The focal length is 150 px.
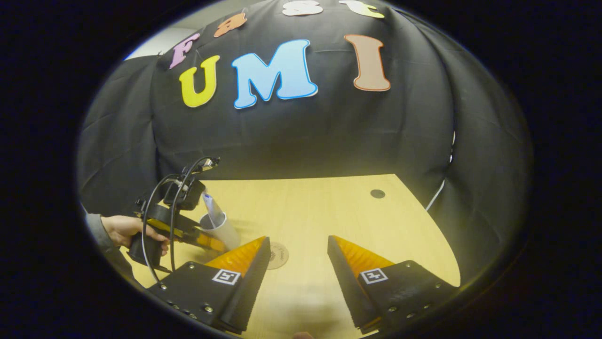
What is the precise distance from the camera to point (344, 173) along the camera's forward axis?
608 mm

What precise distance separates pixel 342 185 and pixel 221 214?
430 millimetres

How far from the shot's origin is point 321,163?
599 mm

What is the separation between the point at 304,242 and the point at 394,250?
218mm

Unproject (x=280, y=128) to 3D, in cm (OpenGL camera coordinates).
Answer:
(-8.1, 19.3, -54.9)

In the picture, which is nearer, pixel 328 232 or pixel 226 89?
pixel 328 232

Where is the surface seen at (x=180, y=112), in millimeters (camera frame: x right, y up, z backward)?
(-649, 370, -547)

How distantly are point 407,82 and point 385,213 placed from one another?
54.1cm

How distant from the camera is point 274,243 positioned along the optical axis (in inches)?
12.68

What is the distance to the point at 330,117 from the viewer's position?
19.54 inches

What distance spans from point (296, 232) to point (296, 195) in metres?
0.18

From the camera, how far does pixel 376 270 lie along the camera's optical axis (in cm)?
6.7

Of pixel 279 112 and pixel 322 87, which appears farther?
pixel 279 112

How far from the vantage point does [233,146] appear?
620 mm

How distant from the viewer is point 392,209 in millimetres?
391

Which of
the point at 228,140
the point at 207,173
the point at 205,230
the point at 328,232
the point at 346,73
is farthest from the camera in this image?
the point at 207,173

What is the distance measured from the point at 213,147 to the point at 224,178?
0.19m

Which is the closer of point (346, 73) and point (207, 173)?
point (346, 73)

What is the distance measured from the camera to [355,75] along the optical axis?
0.39m

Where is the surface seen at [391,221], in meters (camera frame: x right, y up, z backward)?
(0.247, -0.150, -0.345)

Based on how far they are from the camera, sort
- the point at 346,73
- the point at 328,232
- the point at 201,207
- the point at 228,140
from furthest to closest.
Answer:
the point at 228,140 → the point at 201,207 → the point at 346,73 → the point at 328,232

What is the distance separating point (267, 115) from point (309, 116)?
0.16 metres

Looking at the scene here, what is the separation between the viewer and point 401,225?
321 millimetres
